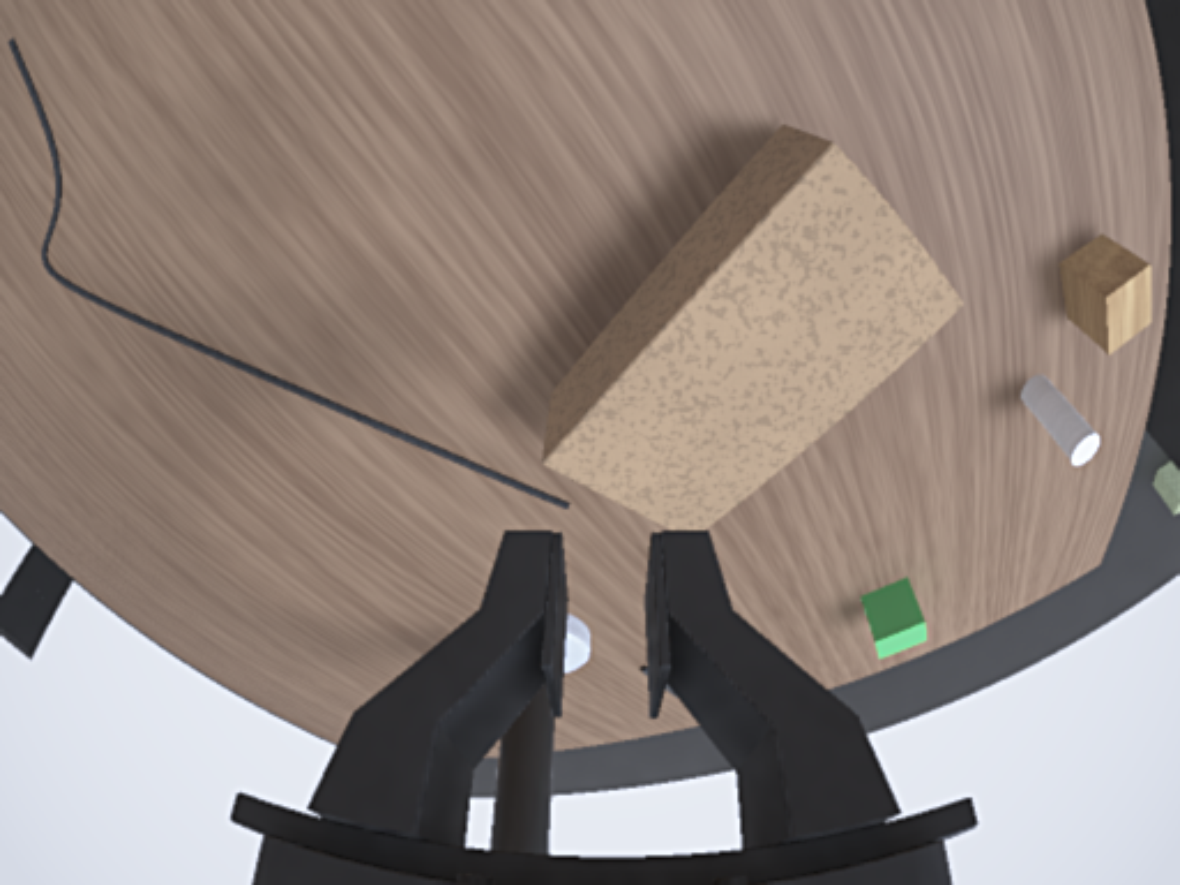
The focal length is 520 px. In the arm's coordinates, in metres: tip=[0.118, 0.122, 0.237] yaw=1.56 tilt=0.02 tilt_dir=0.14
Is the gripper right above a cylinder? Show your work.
Cylinder: at (1061, 418)
Spot straight below the gripper: (604, 285)
Gap right in the image ≈ 0.263 m
Gap up in the image ≈ -0.041 m
Image right, in the arm's axes = (cos(yaw), sin(yaw)) = (cos(1.56), sin(1.56)) = (0.011, 1.000)
Image up, in the arm's axes = (-sin(yaw), cos(yaw)) = (-1.000, 0.011)
Move = gap right · image right + gap up · image up = 0.263 · (0.011, 1.000) + (-0.041) · (-1.000, 0.011) = (0.044, 0.263) m
Target = tip + move = (0.118, 0.122) + (0.044, 0.263) = (0.162, 0.385) m
Distance to move = √(0.044² + 0.263²) = 0.267 m
Lined up (within 0.02 m)? 0.267 ≥ 0.02, so no
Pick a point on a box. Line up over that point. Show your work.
Box: at (747, 339)
Spot straight below the gripper: (604, 285)
Gap right in the image ≈ 0.051 m
Gap up in the image ≈ 0.003 m
Image right, in the arm's axes = (cos(yaw), sin(yaw)) = (cos(1.56), sin(1.56)) = (0.011, 1.000)
Image up, in the arm's axes = (-sin(yaw), cos(yaw)) = (-1.000, 0.011)
Move = gap right · image right + gap up · image up = 0.051 · (0.011, 1.000) + 0.003 · (-1.000, 0.011) = (-0.002, 0.051) m
Target = tip + move = (0.118, 0.122) + (-0.002, 0.051) = (0.116, 0.173) m
Distance to move = √((-0.002)² + 0.051²) = 0.051 m
Lined up before moving (within 0.02 m)? 0.051 ≥ 0.02, so no
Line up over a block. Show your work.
Block: at (1107, 293)
Spot straight below the gripper: (604, 285)
Gap right in the image ≈ 0.253 m
Gap up in the image ≈ 0.039 m
Image right, in the arm's axes = (cos(yaw), sin(yaw)) = (cos(1.56), sin(1.56)) = (0.011, 1.000)
Image up, in the arm's axes = (-sin(yaw), cos(yaw)) = (-1.000, 0.011)
Move = gap right · image right + gap up · image up = 0.253 · (0.011, 1.000) + 0.039 · (-1.000, 0.011) = (-0.036, 0.253) m
Target = tip + move = (0.118, 0.122) + (-0.036, 0.253) = (0.082, 0.375) m
Distance to move = √((-0.036)² + 0.253²) = 0.256 m
Lined up before moving (within 0.02 m)? 0.256 ≥ 0.02, so no
